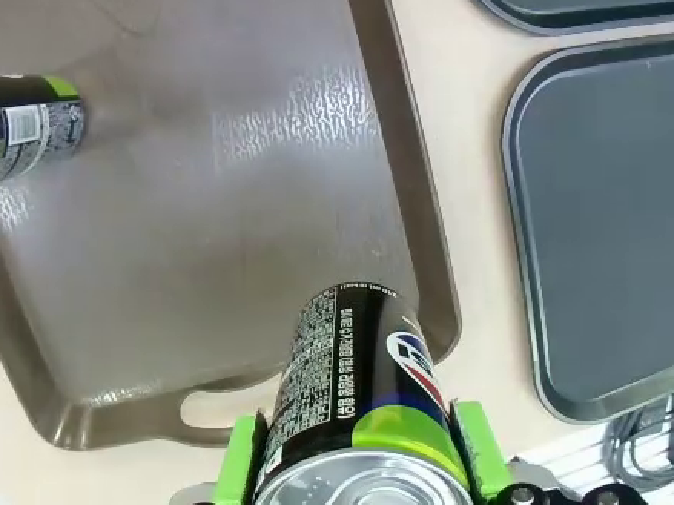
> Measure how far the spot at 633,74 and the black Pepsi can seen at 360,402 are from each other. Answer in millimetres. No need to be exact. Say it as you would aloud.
three hundred fourteen millimetres
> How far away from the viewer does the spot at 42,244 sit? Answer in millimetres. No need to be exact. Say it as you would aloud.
three hundred fifteen millimetres
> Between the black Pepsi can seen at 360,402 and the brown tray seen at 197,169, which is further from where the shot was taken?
the brown tray
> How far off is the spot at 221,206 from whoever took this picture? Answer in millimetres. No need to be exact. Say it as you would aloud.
three hundred eighteen millimetres
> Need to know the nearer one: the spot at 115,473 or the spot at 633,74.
the spot at 633,74
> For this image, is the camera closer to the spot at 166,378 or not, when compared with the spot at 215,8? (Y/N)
N
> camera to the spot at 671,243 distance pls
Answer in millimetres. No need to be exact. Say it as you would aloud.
three hundred fifty-three millimetres
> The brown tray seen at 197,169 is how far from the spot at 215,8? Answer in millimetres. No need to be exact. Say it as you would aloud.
ninety-three millimetres
